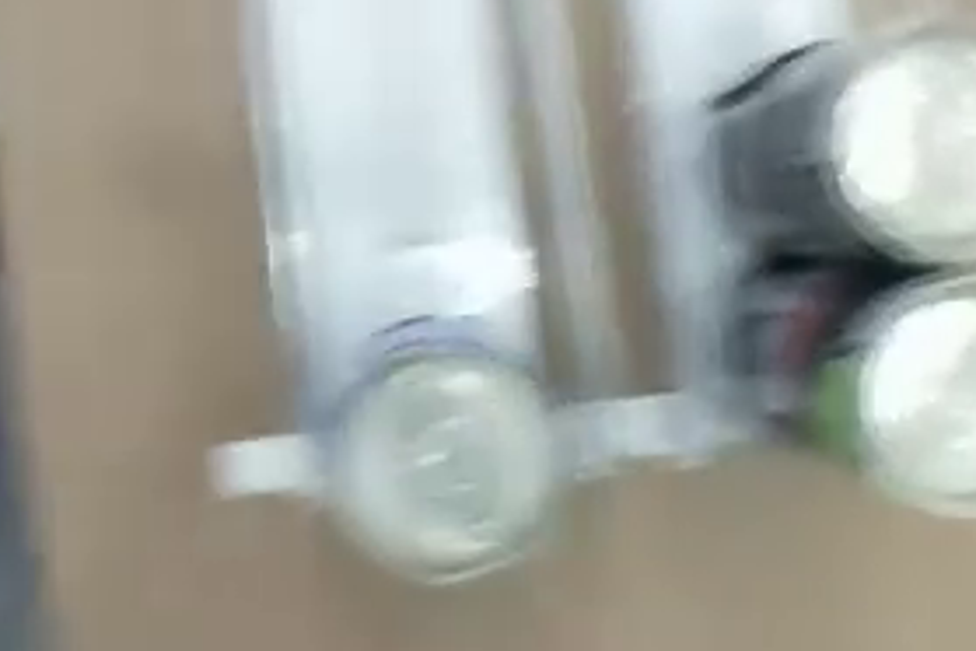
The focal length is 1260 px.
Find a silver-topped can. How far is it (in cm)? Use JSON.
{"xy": [939, 383], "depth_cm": 26.7}
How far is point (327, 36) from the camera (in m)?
0.380
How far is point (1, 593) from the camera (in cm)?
128.2
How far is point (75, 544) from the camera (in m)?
0.401
